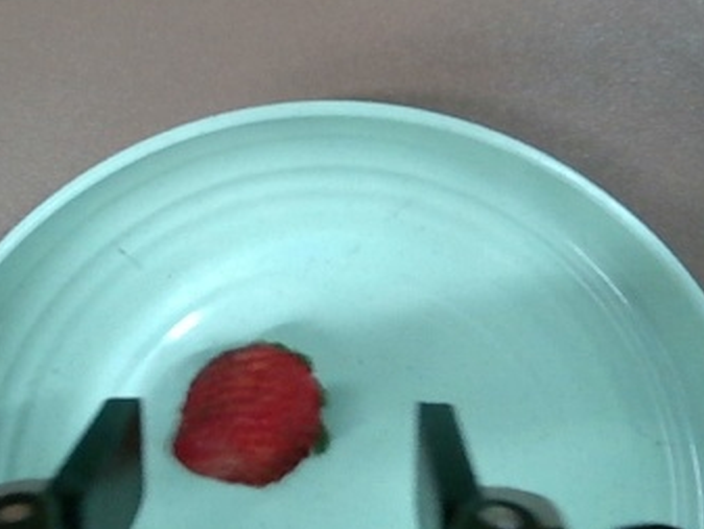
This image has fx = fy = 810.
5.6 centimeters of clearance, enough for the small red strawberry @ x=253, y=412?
yes
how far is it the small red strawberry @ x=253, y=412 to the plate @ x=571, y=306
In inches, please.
3.1 inches
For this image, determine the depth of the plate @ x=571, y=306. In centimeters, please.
19.1 centimeters
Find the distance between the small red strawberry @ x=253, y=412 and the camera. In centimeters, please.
16.8 centimeters
